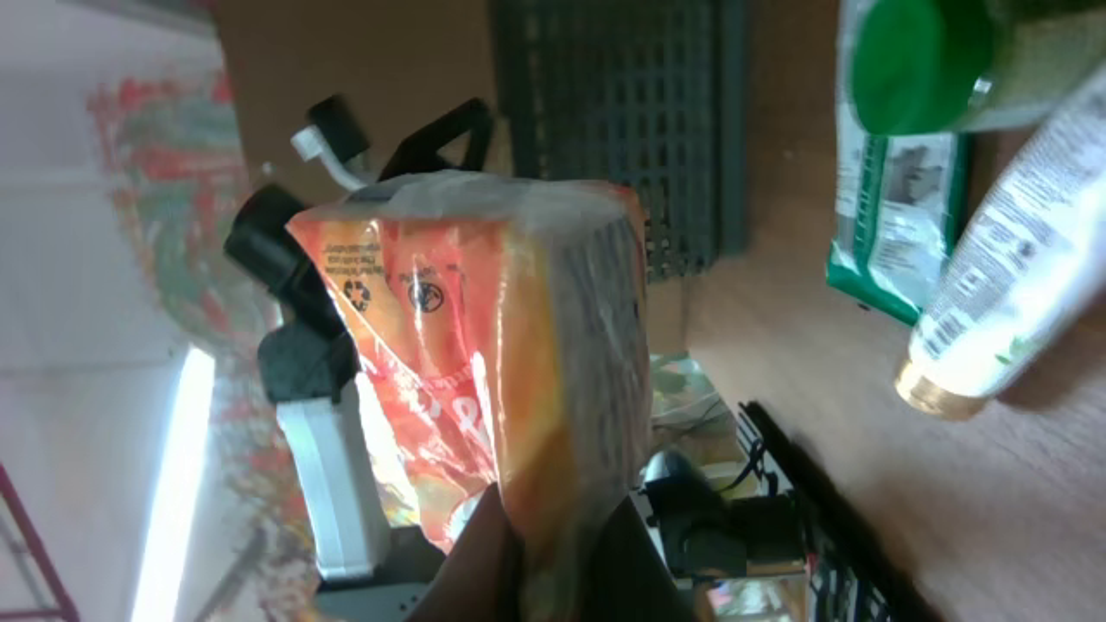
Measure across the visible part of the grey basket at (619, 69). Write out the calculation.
Real size ≈ 27.2 cm
Edge pixels: (512, 140), (742, 140)
Apparent size = 742 − 512 = 230 px
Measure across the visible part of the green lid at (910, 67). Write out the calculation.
Real size ≈ 6.4 cm
Edge pixels: (852, 67), (989, 67)
Apparent size = 989 − 852 = 137 px
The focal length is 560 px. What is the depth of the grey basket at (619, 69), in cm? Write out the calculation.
Depth = focal length × real size ÷ apparent size = 560 × 27.2 ÷ 230 = 66.2 cm
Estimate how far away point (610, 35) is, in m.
0.606
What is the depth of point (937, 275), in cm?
33.4
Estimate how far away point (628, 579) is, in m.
0.063
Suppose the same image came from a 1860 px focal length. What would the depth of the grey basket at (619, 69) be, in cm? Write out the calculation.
Depth = focal length × real size ÷ apparent size = 1860 × 27.2 ÷ 230 = 220.0 cm
